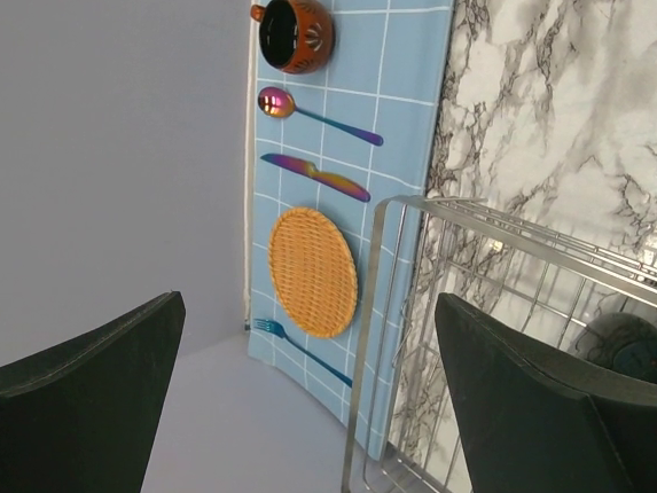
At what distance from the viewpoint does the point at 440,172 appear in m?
0.45

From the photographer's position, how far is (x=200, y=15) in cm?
58.1

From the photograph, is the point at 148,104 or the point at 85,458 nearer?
the point at 85,458

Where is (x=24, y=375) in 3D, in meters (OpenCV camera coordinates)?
(-0.056, 0.024, 0.081)

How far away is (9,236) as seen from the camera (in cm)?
52.0

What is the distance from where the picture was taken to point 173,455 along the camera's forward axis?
584 mm

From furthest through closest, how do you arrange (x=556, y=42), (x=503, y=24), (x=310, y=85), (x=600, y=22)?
(x=310, y=85)
(x=503, y=24)
(x=556, y=42)
(x=600, y=22)

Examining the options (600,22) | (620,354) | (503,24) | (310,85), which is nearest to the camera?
(620,354)

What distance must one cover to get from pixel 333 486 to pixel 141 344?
0.54 m

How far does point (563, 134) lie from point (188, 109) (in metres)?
0.47

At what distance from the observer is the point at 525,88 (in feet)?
1.22

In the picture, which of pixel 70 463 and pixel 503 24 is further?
pixel 503 24

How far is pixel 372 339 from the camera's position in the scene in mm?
565

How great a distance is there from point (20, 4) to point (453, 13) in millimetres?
432

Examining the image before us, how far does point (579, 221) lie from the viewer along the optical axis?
36.1 centimetres

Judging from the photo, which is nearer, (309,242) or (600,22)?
(600,22)

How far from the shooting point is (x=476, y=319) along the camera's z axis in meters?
0.12

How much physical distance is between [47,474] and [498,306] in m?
0.41

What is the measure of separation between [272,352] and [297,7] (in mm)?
519

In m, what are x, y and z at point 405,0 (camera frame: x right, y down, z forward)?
(0.075, -0.240, 0.434)

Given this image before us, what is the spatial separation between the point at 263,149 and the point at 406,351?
0.35m

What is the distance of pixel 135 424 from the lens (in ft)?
0.37

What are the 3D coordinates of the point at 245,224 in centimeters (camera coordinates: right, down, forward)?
(-13.8, -3.8, 75.3)
